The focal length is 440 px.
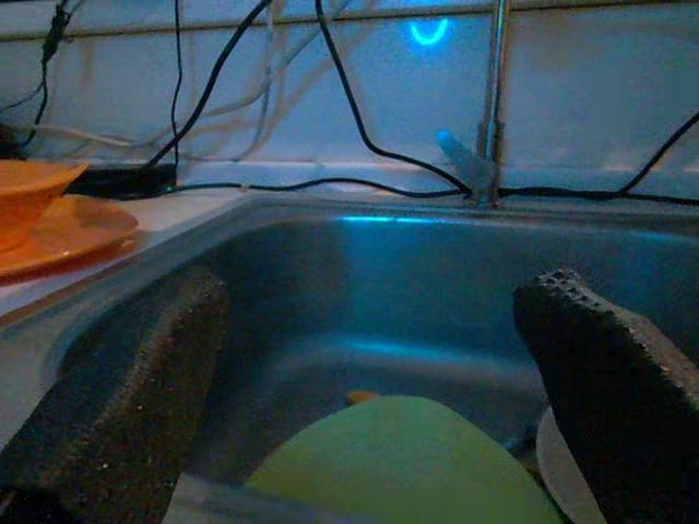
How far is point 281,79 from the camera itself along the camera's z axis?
511 millimetres

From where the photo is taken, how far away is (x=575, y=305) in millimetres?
79

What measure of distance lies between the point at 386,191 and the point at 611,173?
24.6 centimetres

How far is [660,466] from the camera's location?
0.06 metres

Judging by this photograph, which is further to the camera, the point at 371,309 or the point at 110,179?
the point at 110,179

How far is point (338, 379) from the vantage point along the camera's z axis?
0.45 meters

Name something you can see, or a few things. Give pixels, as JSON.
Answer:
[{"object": "green plate", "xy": [405, 460]}]

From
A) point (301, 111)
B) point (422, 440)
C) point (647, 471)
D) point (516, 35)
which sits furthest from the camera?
point (301, 111)

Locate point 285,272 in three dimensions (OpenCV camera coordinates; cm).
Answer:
(-6.8, 1.9, 45.0)

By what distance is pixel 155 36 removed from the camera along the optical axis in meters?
0.52

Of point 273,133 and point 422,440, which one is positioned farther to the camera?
point 273,133

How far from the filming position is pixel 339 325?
18.83 inches

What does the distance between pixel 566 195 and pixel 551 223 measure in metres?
0.08

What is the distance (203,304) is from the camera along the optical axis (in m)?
0.08

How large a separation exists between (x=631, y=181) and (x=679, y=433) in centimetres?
48.8

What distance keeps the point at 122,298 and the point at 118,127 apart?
1.325ft

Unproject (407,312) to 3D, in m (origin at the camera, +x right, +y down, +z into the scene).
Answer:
(0.060, 0.062, 0.467)

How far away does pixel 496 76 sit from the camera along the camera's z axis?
425mm
